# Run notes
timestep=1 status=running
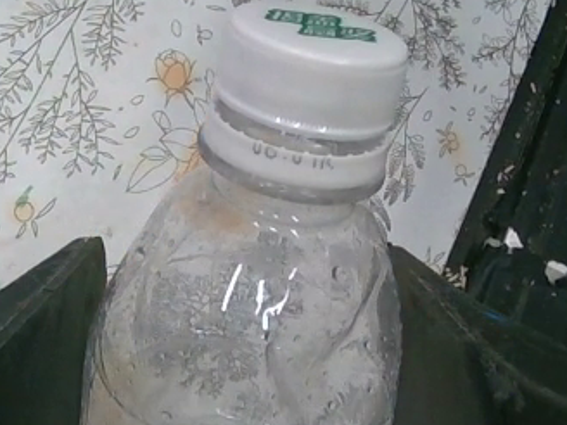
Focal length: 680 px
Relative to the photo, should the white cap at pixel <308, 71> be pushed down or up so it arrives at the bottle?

down

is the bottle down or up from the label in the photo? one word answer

down

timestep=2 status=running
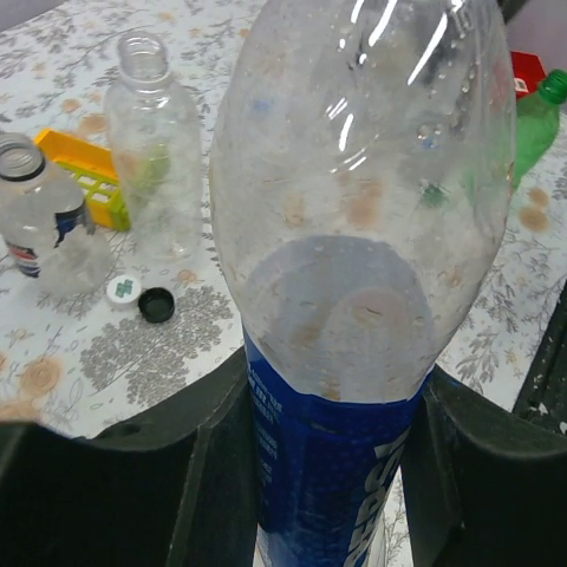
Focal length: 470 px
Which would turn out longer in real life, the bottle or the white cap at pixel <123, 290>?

the bottle

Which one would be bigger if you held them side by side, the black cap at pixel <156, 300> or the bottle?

the bottle

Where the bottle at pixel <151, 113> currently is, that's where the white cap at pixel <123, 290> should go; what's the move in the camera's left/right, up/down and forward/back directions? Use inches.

right 2.7 in, up 4.5 in and back 4.3 in

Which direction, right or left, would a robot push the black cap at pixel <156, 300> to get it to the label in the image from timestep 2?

right

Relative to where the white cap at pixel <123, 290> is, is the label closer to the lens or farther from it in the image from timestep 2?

closer

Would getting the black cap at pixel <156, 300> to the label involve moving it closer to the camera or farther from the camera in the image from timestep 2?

closer

